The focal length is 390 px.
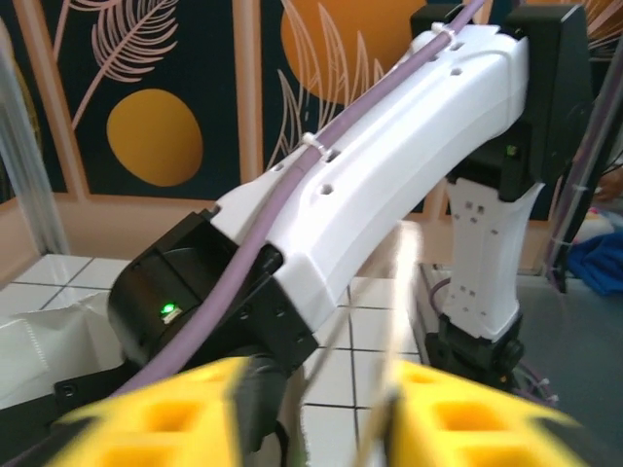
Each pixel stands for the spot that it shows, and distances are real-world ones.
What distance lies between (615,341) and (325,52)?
0.65 meters

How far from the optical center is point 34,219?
0.76 m

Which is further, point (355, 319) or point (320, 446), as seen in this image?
point (355, 319)

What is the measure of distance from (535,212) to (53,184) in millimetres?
940

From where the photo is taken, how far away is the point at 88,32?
2.052ft

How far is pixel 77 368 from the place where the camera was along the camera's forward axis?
255 mm

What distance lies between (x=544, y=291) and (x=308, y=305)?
71.6cm

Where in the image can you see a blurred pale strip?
(399, 292)

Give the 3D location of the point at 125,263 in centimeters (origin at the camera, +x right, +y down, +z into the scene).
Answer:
(-35.7, 5.3, 74.1)

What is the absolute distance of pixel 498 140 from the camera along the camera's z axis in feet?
0.84

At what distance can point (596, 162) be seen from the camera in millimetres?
636

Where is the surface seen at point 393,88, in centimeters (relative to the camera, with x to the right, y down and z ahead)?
(4.3, -7.5, 19.4)

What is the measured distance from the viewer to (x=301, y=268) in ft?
0.49

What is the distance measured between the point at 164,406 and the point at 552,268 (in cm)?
83.0

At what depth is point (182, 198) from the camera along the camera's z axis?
0.76 m

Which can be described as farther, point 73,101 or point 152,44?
point 73,101

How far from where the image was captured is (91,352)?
0.841 feet

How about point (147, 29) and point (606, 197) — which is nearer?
point (147, 29)
